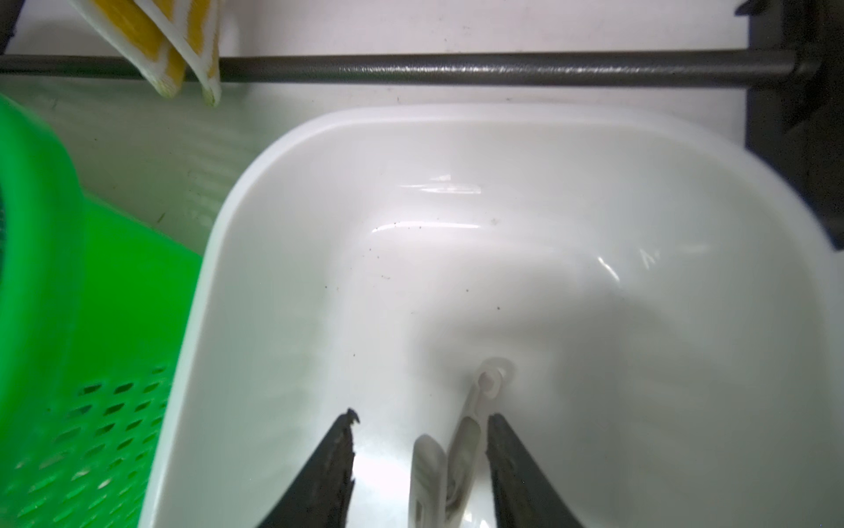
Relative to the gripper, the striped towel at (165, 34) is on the left.
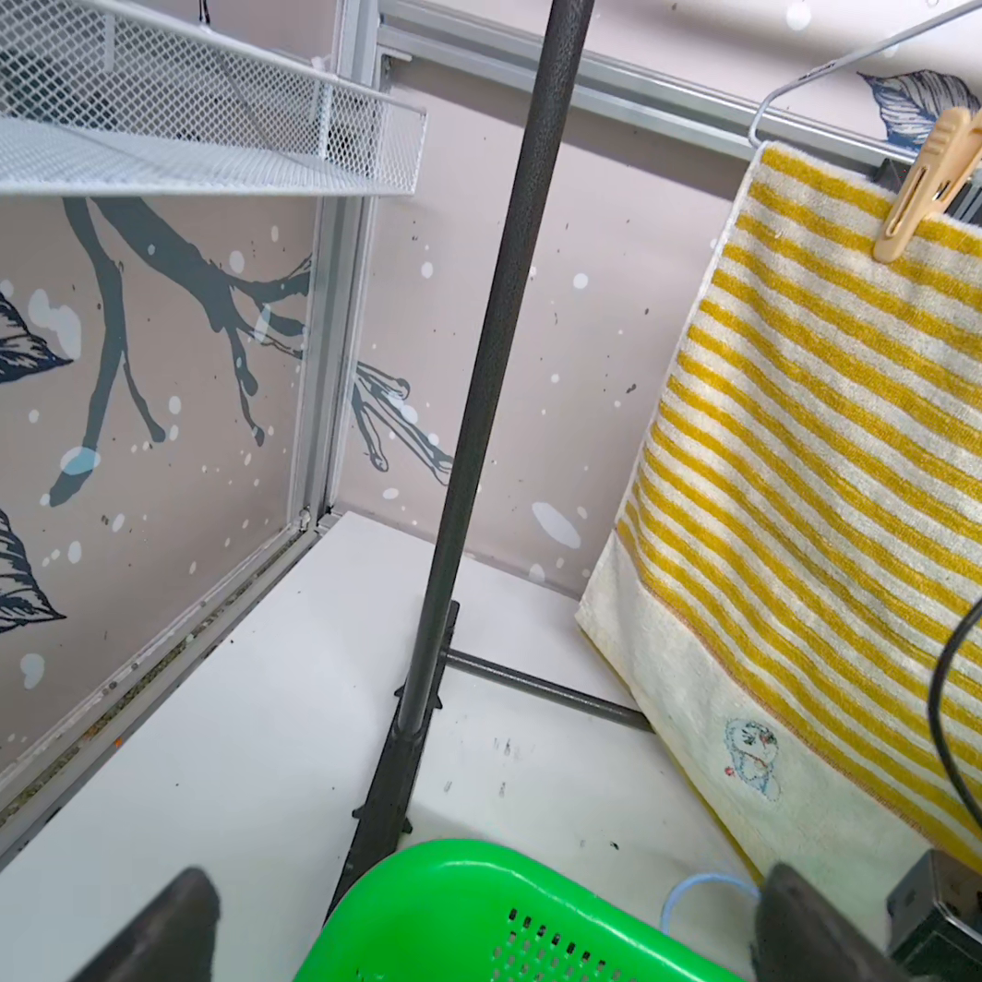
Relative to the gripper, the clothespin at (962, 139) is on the right.
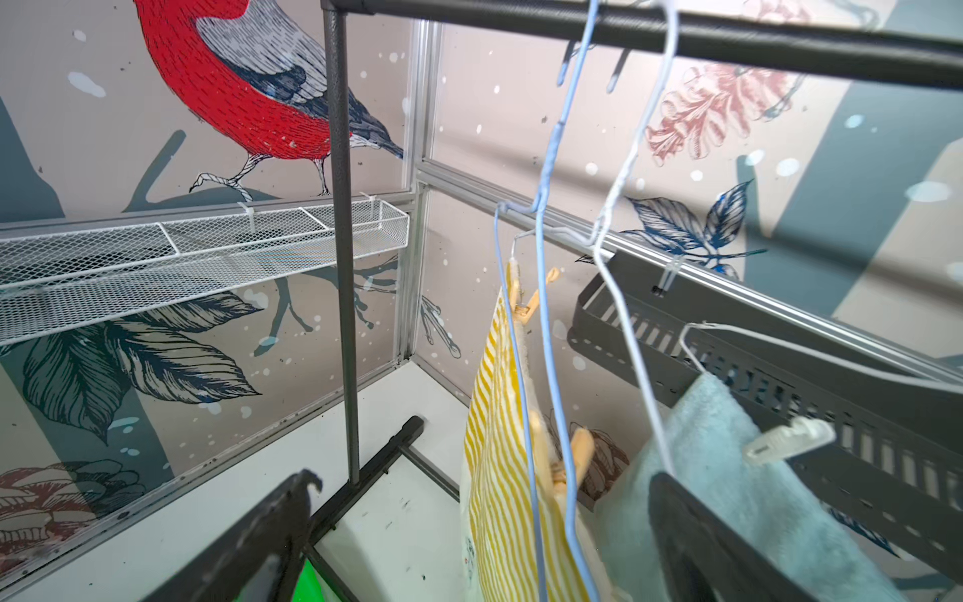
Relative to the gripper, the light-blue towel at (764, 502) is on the right.
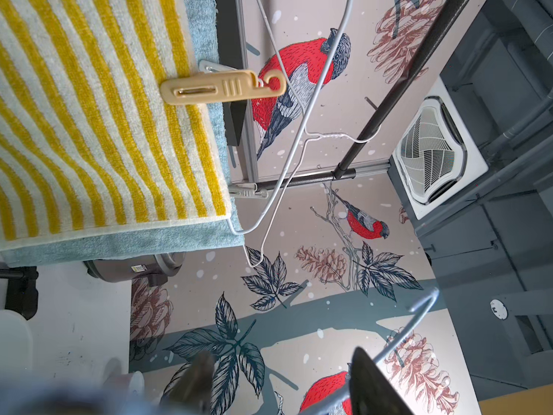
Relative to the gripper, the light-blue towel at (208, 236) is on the left.
